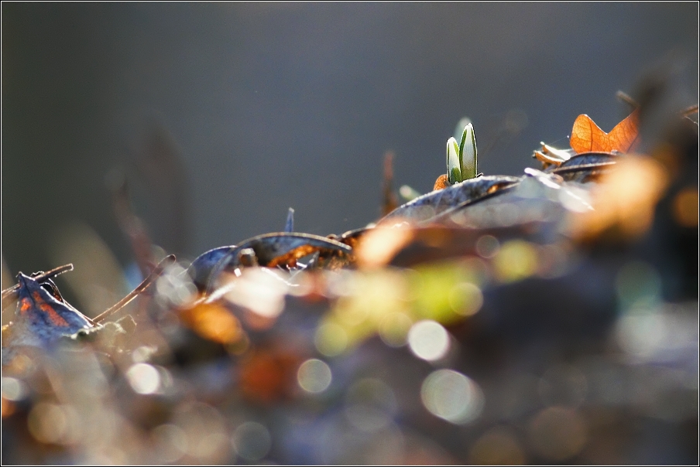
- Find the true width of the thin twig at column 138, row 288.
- Roughly 0.2 cm.
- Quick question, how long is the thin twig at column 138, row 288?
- Roughly 3.3 cm.
